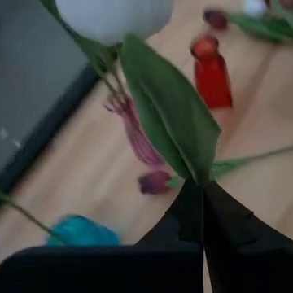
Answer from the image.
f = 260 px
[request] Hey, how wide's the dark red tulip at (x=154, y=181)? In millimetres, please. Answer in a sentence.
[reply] For the dark red tulip at (x=154, y=181), the width is 42mm.
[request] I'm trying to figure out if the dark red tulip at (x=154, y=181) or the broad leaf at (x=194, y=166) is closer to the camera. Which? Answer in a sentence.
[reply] Between the dark red tulip at (x=154, y=181) and the broad leaf at (x=194, y=166), the lens is nearest to the broad leaf.
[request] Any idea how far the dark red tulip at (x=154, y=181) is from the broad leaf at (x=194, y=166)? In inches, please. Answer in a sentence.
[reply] The 3D distance between the dark red tulip at (x=154, y=181) and the broad leaf at (x=194, y=166) comes to 10.7in.
